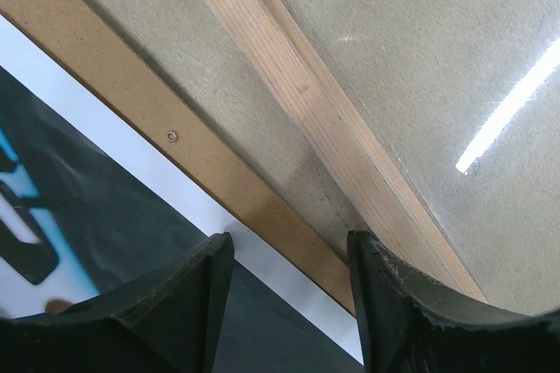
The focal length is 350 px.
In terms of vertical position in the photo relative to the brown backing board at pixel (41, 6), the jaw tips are further down.
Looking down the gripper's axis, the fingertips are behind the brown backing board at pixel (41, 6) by 5.6 centimeters.
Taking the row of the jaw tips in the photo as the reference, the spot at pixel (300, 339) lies below it.
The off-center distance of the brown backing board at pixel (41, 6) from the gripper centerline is 9.4 centimeters left.
